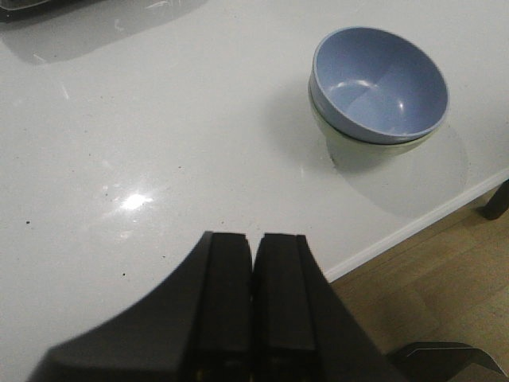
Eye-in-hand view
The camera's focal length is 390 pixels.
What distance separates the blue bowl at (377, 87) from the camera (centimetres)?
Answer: 42.3
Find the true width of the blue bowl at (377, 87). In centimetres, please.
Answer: 13.1
